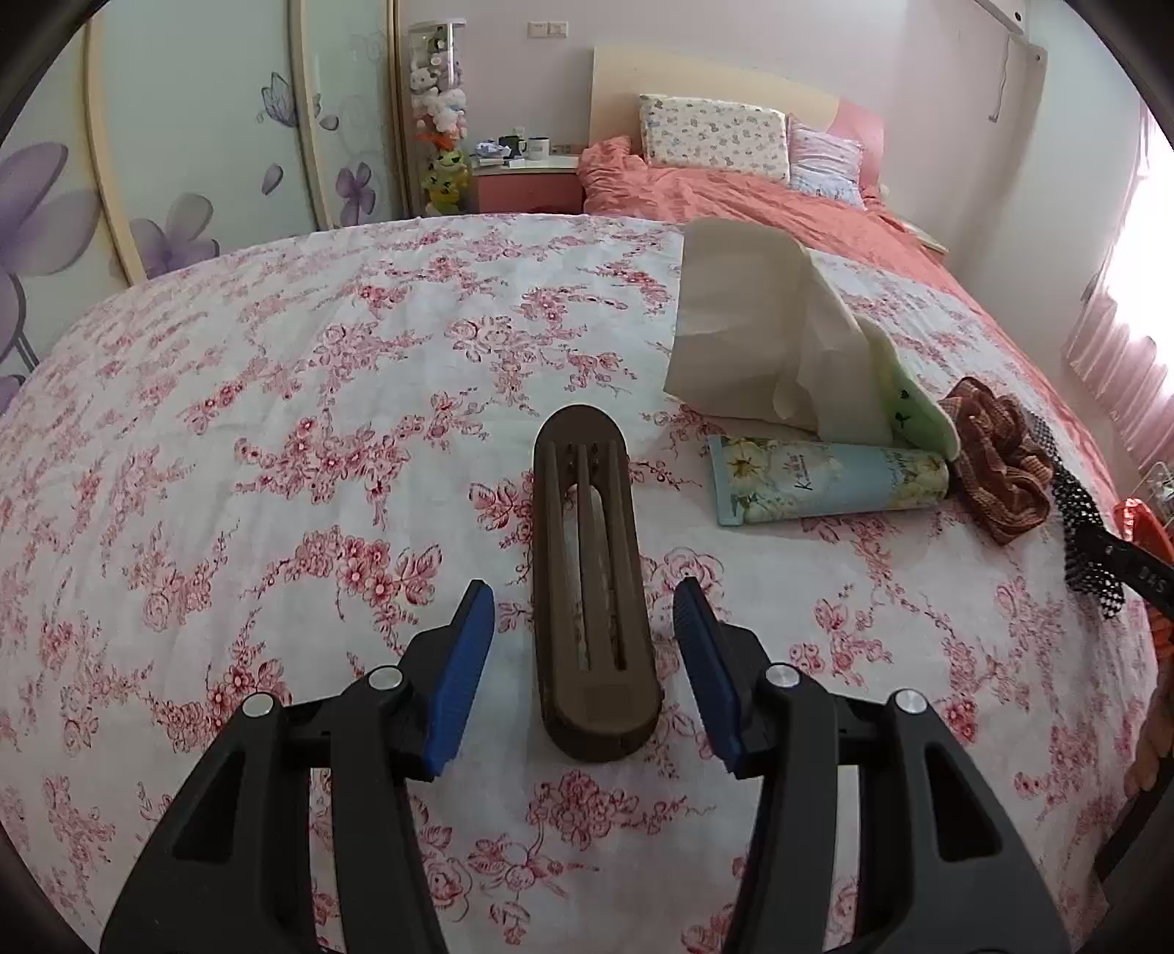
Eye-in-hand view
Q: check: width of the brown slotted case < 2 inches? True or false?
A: true
